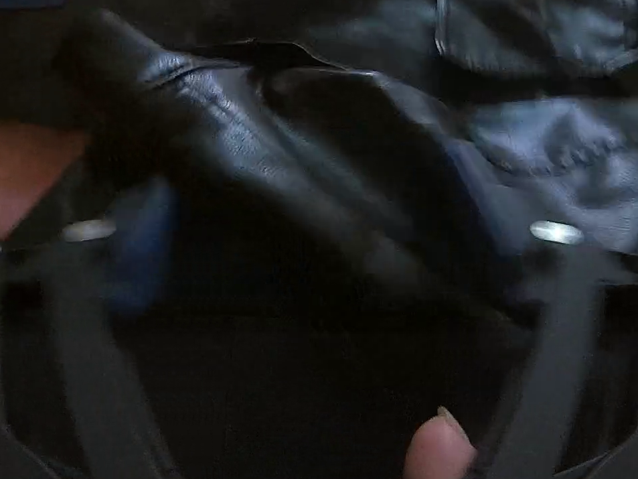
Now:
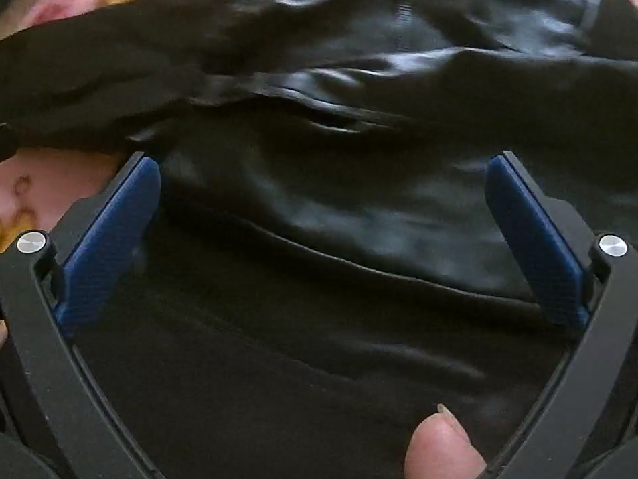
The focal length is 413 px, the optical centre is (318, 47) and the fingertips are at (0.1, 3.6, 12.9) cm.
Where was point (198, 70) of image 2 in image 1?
[198, 43]
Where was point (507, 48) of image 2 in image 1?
[556, 46]
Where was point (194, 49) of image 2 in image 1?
[198, 25]
